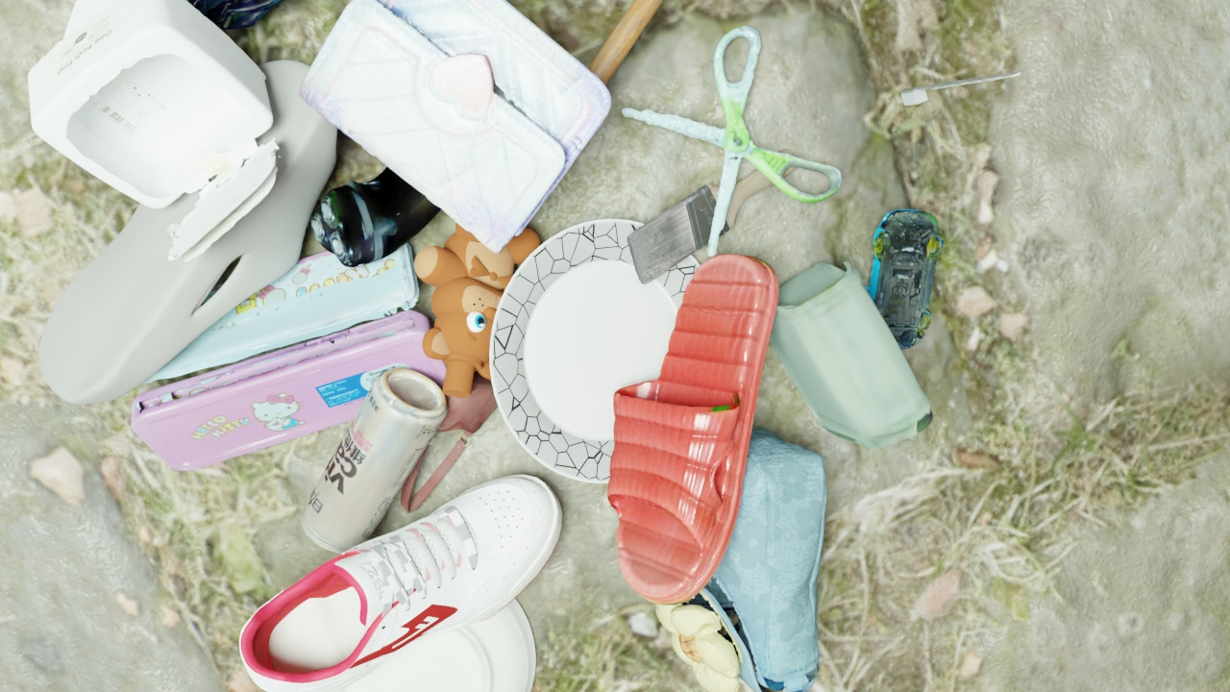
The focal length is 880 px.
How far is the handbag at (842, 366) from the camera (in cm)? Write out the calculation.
Edge pixels: (794, 275), (892, 444)
True size ≈ 14.1 cm
Size in the image = √((892 − 794)² + (444 − 275)²) = 195 px
Depth = focal length × true size ÷ size in the image = 880 × 14.1 ÷ 195 = 63.6 cm
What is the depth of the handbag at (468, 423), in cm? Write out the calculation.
Edge pixels: (489, 381), (400, 500)
True size ≈ 11.0 cm
Size in the image = √((489 − 400)² + (500 − 381)²) = 149 px
Depth = focal length × true size ÷ size in the image = 880 × 11.0 ÷ 149 = 65.0 cm
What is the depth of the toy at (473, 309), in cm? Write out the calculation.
Edge pixels: (526, 228), (462, 397)
True size ≈ 12.5 cm
Size in the image = √((526 − 462)² + (397 − 228)²) = 181 px
Depth = focal length × true size ÷ size in the image = 880 × 12.5 ÷ 181 = 60.8 cm
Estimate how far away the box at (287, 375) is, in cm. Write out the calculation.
Edge pixels: (134, 433), (423, 314)
True size ≈ 22.6 cm
Size in the image = √((423 − 134)² + (433 − 314)²) = 313 px
Depth = focal length × true size ÷ size in the image = 880 × 22.6 ÷ 313 = 63.5 cm
